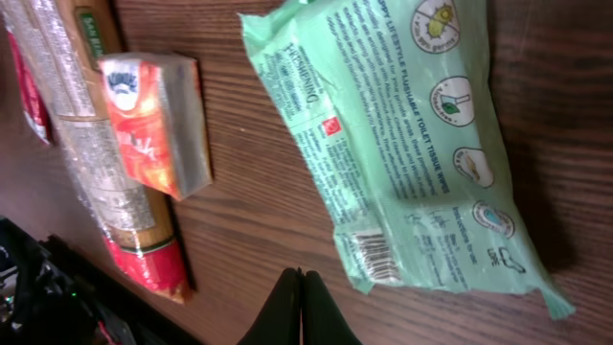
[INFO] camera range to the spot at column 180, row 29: 15.6 centimetres.
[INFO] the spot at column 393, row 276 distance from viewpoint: 11.2 centimetres.
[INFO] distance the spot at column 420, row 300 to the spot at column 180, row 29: 17.7 centimetres.
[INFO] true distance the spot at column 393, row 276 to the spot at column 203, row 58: 13.3 centimetres.
